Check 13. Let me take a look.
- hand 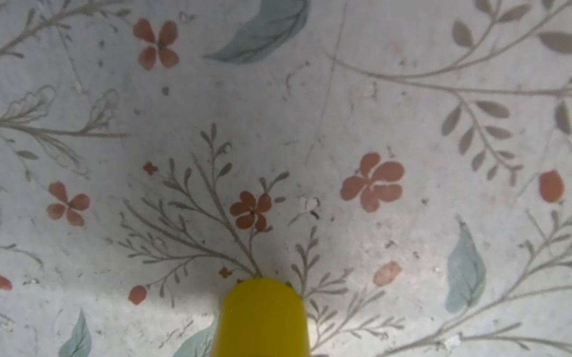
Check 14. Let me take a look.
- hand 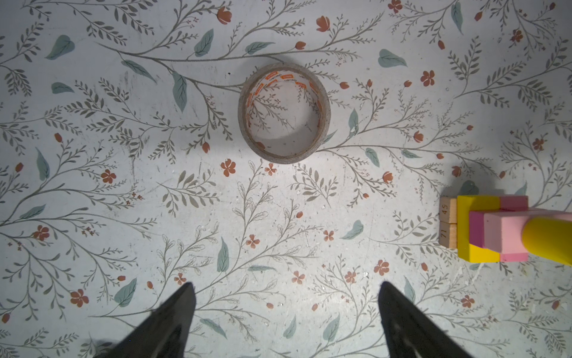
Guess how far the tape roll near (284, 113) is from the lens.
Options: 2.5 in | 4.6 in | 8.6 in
8.6 in
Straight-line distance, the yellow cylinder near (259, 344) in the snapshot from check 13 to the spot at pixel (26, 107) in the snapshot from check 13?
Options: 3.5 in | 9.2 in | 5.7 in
3.5 in
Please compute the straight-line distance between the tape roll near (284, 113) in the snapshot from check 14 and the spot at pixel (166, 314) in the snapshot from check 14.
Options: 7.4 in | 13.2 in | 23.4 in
7.4 in
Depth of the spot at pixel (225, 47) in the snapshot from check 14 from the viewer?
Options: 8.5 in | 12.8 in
8.5 in
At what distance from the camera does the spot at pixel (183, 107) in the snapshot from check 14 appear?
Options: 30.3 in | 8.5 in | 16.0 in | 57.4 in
8.5 in
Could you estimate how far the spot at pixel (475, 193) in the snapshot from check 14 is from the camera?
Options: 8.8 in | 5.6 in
8.8 in
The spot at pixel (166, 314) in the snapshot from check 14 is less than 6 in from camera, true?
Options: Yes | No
Yes
